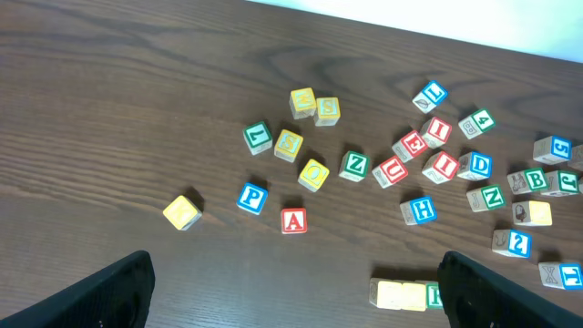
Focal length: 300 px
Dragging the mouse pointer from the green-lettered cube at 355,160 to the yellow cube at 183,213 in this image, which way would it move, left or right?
left
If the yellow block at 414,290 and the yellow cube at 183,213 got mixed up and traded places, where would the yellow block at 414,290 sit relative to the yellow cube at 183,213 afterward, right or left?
left
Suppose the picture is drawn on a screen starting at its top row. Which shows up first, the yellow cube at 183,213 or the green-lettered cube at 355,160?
the green-lettered cube
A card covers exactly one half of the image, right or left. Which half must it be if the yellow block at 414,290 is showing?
left
